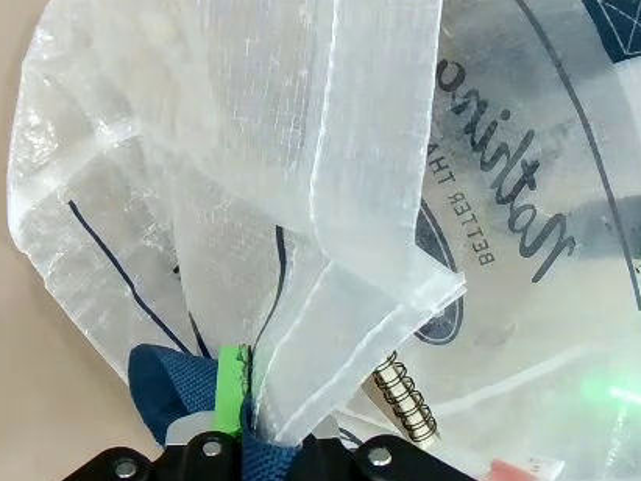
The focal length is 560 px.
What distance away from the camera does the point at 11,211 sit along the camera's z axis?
0.263 m

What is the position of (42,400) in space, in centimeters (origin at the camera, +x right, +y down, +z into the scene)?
(-15.7, 9.1, 28.3)

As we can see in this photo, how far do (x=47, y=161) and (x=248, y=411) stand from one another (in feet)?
0.666

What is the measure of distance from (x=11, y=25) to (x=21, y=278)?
143mm

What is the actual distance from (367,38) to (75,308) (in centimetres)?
24.0

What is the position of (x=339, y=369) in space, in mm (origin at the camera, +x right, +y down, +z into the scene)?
(4, 26, 111)

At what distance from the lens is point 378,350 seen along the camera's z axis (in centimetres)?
10.9

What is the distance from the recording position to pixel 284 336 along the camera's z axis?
0.125 meters

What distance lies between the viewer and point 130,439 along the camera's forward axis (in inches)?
12.16

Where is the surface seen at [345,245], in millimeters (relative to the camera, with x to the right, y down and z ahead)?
(5, 1, 115)

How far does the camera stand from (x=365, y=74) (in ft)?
0.340

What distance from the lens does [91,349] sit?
0.298 metres

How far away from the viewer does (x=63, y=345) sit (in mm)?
290

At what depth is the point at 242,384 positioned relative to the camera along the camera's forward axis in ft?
0.416

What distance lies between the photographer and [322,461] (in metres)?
0.106
